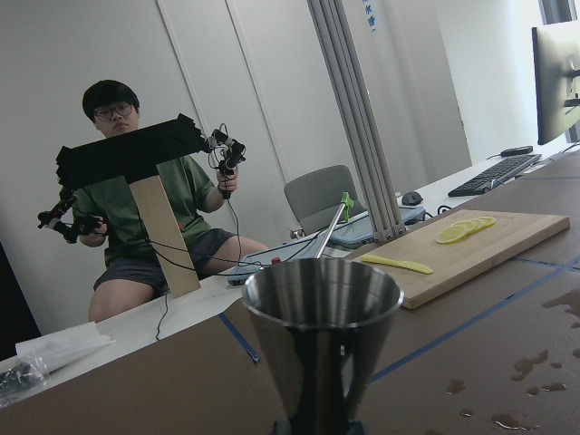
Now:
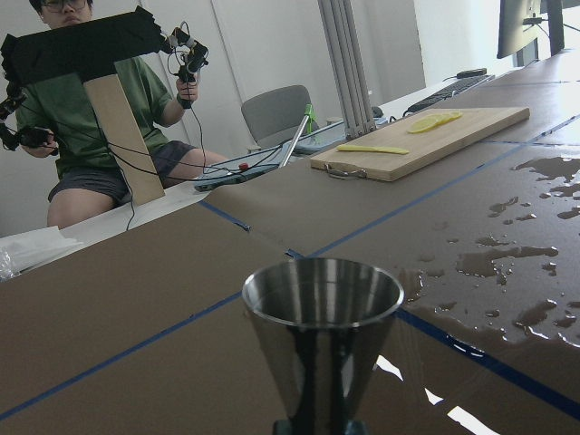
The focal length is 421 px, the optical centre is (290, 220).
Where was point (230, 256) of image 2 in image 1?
[233, 401]
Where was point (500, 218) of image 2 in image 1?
[525, 384]
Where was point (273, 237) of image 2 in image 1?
hidden
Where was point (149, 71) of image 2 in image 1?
[193, 163]
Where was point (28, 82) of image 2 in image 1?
[79, 186]
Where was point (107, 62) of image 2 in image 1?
[150, 165]
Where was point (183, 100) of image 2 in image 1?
[223, 190]
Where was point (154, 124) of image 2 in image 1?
[197, 211]
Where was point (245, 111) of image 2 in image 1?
[287, 191]
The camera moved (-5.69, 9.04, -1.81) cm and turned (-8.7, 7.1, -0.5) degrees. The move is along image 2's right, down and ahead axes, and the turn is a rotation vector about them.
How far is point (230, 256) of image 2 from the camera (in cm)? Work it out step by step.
Same point in image 1: (233, 401)
Lens distortion: small
Without the rotation = (233, 401) rotated by (8.7, -7.1, 0.5) degrees = (182, 332)
Disparity in y = 332 - 256 = 76 px
Pixels from centre = 332 - 220 = 112 px
Depth = (focal length × move down - pixels from centre × move ahead) / disparity = (421 × 9.04 - 112 × (-1.81)) / 76 = (3805.84 - (-202.72)) / 76 = 4008.56 / 76 = 52.7 cm
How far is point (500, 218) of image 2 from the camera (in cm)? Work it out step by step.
Same point in image 1: (525, 384)
Lens distortion: small
Without the rotation = (525, 384) rotated by (8.7, -7.1, 0.5) degrees = (451, 309)
Disparity in y = 309 - 218 = 91 px
Pixels from centre = 309 - 220 = 89 px
Depth = (focal length × move down - pixels from centre × move ahead) / disparity = (421 × 9.04 - 89 × (-1.81)) / 91 = (3805.84 - (-161.09)) / 91 = 3966.93 / 91 = 43.6 cm
